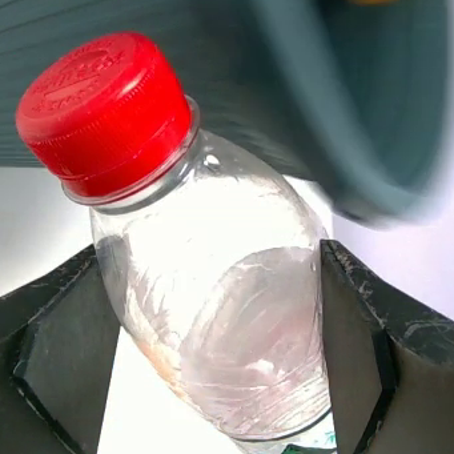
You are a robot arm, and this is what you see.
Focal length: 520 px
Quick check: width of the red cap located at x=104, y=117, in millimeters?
31 millimeters.
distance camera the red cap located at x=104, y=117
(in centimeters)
9.4 centimeters.
